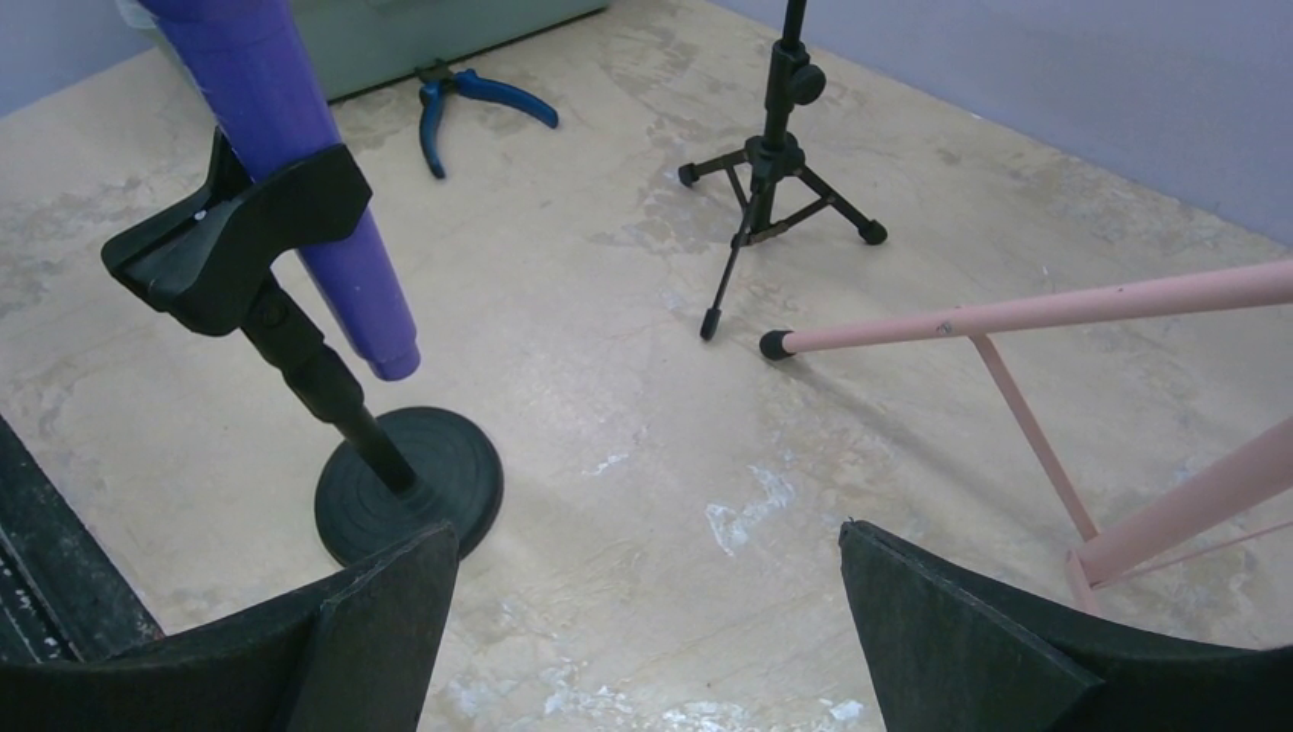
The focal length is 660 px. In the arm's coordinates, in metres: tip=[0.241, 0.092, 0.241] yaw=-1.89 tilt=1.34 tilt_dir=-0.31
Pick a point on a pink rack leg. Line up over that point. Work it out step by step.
Pink rack leg: at (1246, 479)
Where the gripper would land: (663, 701)
Error right in the image ≈ 0.211 m
Error up in the image ≈ 0.046 m
Image right, in the arm's axes = (cos(yaw), sin(yaw)) = (cos(-1.89), sin(-1.89)) = (-0.314, -0.949)
Image up, in the arm's axes = (-sin(yaw), cos(yaw)) = (0.949, -0.314)
Move = error right * image right + error up * image up = 0.211 * (-0.314, -0.949) + 0.046 * (0.949, -0.314) = (-0.023, -0.215) m
Goal = tip + move = (0.241, 0.092) + (-0.023, -0.215) = (0.218, -0.123) m
Distance to move = sqrt((-0.023)^2 + (-0.215)^2) = 0.216 m
Lined up before moving (within 0.02 m)? 0.216 >= 0.02, so no
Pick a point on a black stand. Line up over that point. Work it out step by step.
Black stand: at (796, 80)
Where the gripper would land: (663, 701)
Error right in the image ≈ 0.081 m
Error up in the image ≈ 0.287 m
Image right, in the arm's axes = (cos(yaw), sin(yaw)) = (cos(-1.89), sin(-1.89)) = (-0.314, -0.949)
Image up, in the arm's axes = (-sin(yaw), cos(yaw)) = (0.949, -0.314)
Move = error right * image right + error up * image up = 0.081 * (-0.314, -0.949) + 0.287 * (0.949, -0.314) = (0.247, -0.167) m
Goal = tip + move = (0.241, 0.092) + (0.247, -0.167) = (0.488, -0.075) m
Distance to move = sqrt(0.247^2 + (-0.167)^2) = 0.298 m
Lined up before moving (within 0.02 m)? 0.298 >= 0.02, so no
